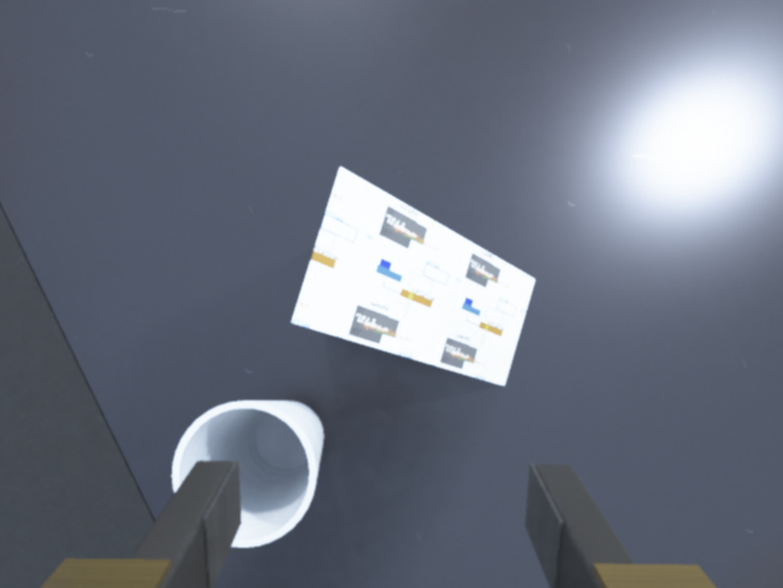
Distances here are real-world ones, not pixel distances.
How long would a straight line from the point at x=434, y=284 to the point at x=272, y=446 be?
15.1 centimeters
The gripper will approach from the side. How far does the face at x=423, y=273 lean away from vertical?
45°
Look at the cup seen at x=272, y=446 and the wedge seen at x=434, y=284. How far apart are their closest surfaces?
3.9 centimeters
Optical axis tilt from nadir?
6°
